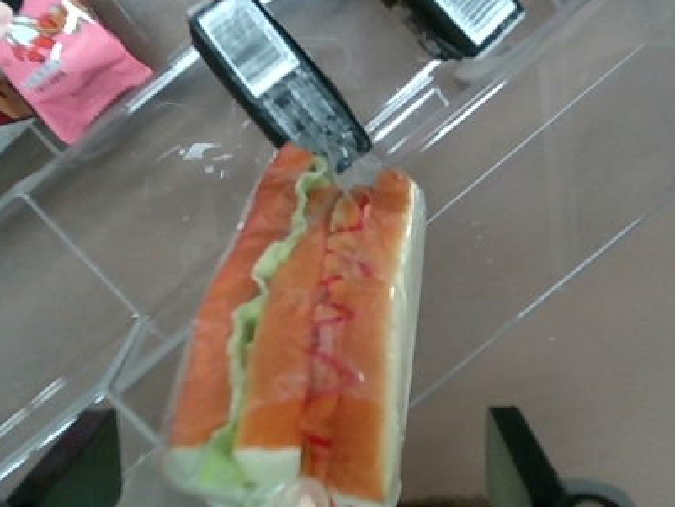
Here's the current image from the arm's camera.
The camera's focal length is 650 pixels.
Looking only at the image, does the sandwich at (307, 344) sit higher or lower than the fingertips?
higher
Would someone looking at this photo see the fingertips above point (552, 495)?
yes
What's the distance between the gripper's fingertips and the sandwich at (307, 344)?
~2.2 centimetres
